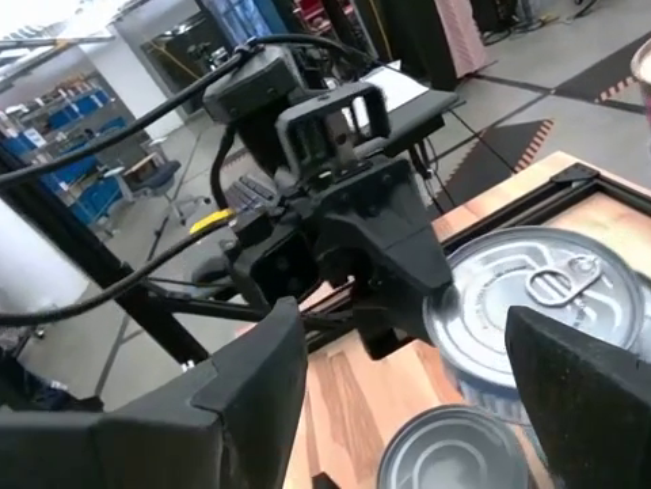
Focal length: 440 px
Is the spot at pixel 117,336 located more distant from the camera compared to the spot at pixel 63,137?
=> nope
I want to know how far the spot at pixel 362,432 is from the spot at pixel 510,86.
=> 3.62 m
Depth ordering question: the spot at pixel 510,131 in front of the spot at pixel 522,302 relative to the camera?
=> nope
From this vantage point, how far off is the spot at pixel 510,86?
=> 3.49 m
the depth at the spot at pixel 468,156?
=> 2.93 m
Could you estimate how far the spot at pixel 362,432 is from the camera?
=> 0.58 m
